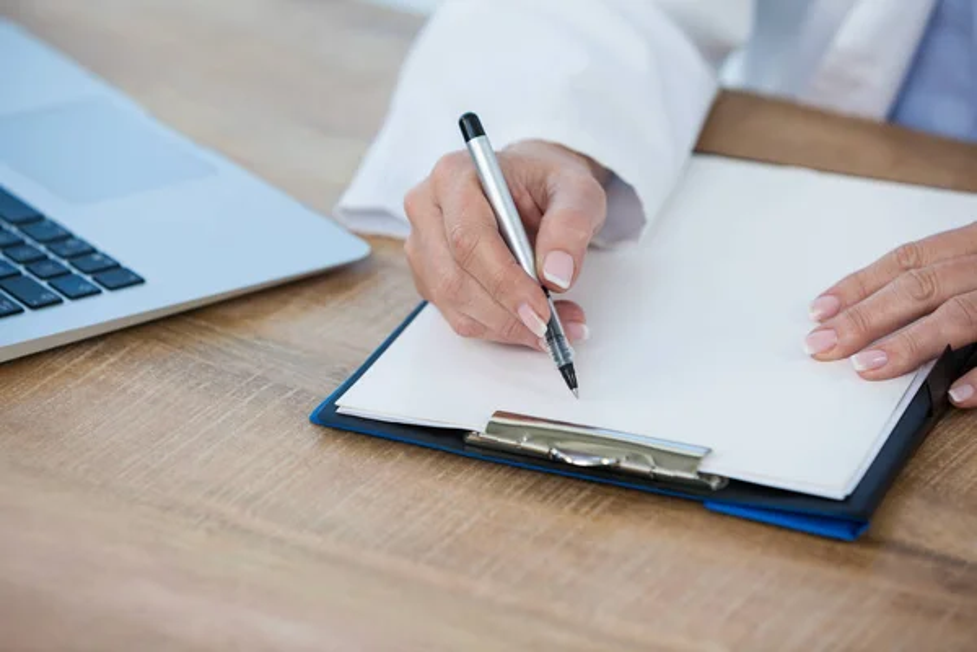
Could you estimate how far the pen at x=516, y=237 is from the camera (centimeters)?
approx. 88 centimeters
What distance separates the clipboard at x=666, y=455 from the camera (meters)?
approx. 0.79 meters
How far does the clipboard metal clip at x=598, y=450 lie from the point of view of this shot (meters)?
approx. 0.80 meters
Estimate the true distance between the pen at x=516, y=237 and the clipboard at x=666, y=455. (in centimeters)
approx. 14 centimeters
